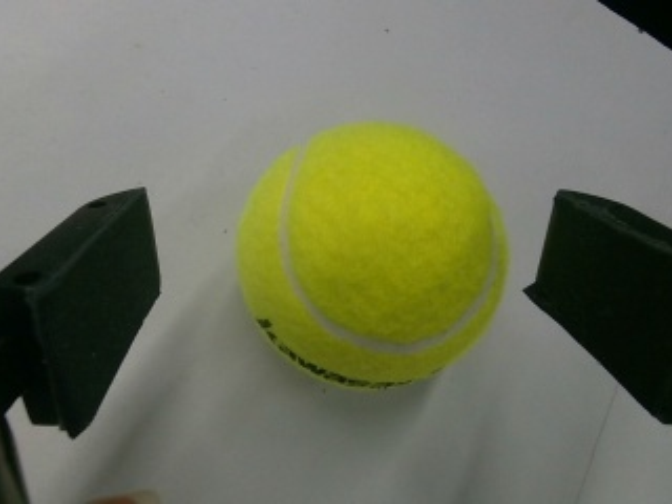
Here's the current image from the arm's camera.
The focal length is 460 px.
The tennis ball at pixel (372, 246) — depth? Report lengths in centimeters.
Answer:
8.7 centimeters.
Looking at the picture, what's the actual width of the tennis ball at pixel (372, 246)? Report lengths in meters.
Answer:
0.058 meters.
